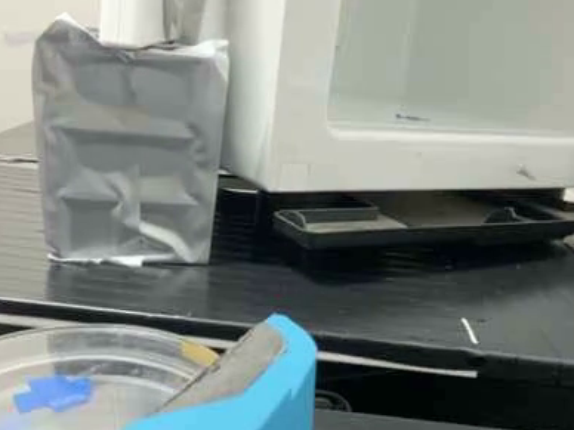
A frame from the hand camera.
I wonder if point <490, 316> is further away from the camera than point <451, 11>. no
Can you tell how far point <478, 314> is from the camera? Reply in plain English. The depth is 33.0 centimetres.
How far apart are point <179, 229> and point <451, 11> in real space, point to point? Reply in plain English. Straight line: 43.7 centimetres.
Please report the distance between the lens and point <179, 229>. Reply in plain English. That's 35.5 centimetres.
Camera-to-point <346, 95> range? Reply in plain English. The camera is 69.9 centimetres from point <346, 95>.
Find the depth of point <299, 59>. Reply in plain English. 35.3 centimetres or so.
Checking: how far is point <493, 287> from my camera right now? Reply in plain English. Estimated at 36.8 centimetres.
Tell me how far it is between point <346, 95> and point <299, 59>. Reply in plain English. My estimate is 35.3 centimetres.
